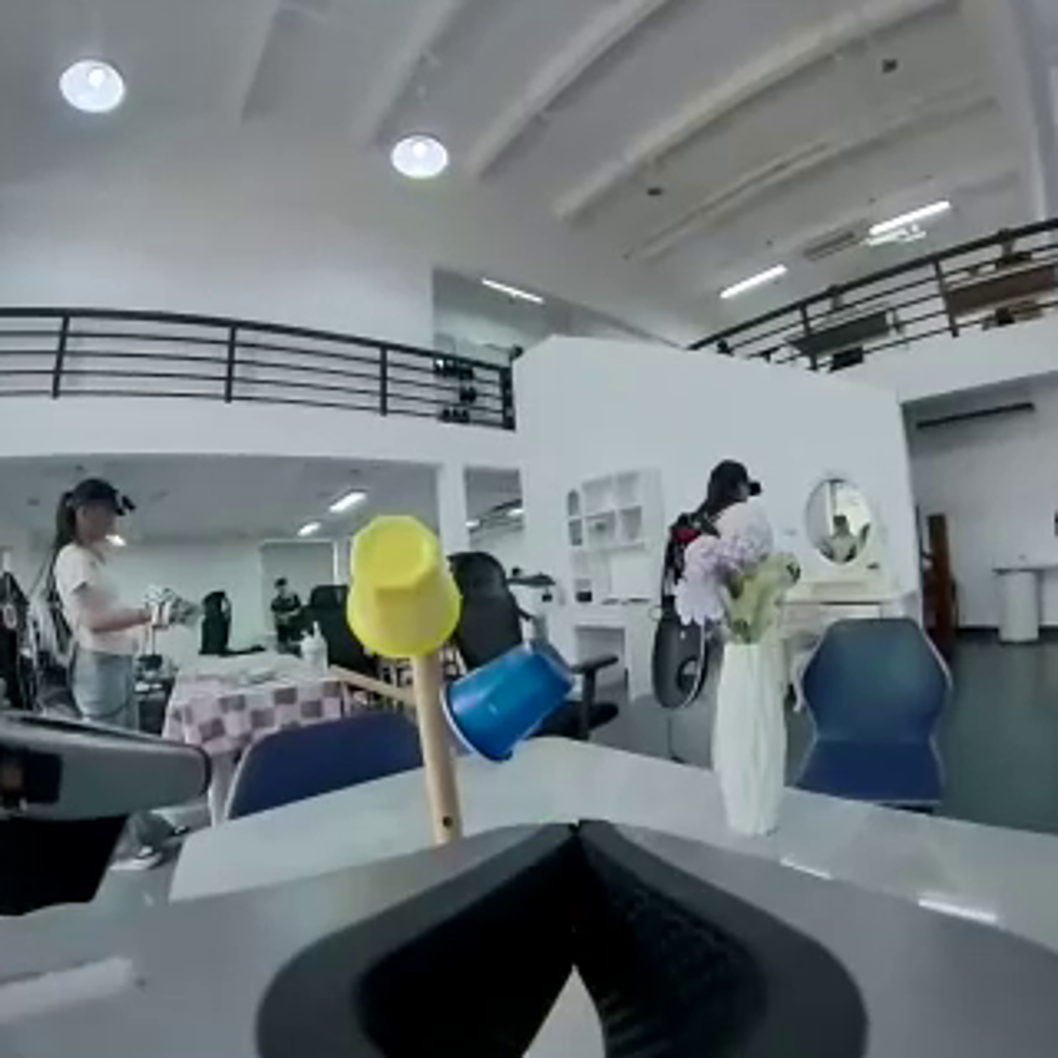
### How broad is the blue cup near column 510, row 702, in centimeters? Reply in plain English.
The blue cup near column 510, row 702 is roughly 8.9cm across.

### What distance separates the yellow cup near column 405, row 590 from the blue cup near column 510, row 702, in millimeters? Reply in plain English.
Taking depth into account, the yellow cup near column 405, row 590 and the blue cup near column 510, row 702 are 118mm apart.

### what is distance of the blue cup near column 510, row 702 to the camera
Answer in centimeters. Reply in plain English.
The estimated depth of the blue cup near column 510, row 702 from the camera is 33.6cm.

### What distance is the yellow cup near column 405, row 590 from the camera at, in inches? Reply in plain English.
Seen from the camera, the yellow cup near column 405, row 590 lies at a depth of 10.2in.

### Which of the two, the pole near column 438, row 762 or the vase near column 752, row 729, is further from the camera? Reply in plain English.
Seen from the camera, of the pole near column 438, row 762 and the vase near column 752, row 729 the further one is the vase.

